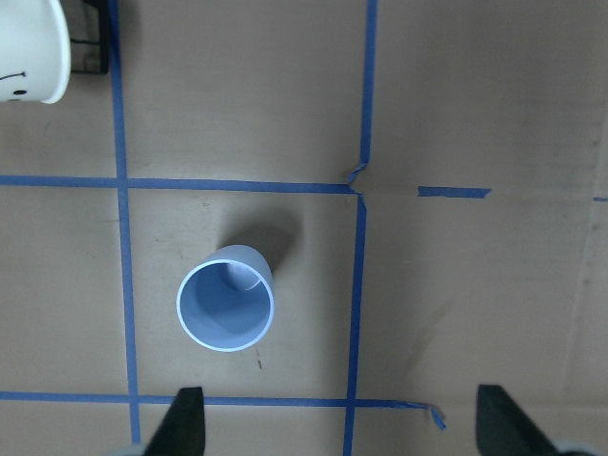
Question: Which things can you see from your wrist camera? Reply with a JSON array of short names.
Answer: ["light blue cup", "white cylindrical object with dark markings", "blue tape lines", "tabletop", "gripper fingers"]

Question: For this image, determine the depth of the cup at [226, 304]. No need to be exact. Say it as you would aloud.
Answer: forty-four centimetres

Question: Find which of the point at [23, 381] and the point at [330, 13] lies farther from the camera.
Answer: the point at [23, 381]

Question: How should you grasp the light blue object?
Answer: Pinch its rim gently from above.

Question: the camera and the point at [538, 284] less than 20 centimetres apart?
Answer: no

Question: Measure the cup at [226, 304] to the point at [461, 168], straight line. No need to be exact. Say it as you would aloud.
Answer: twenty-seven centimetres

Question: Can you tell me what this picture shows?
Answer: A light blue cup sits on a surface marked into a grid with blue tape, with a white cylindrical object partly in view at the top left and dark gripper fingers at the bottom edge.

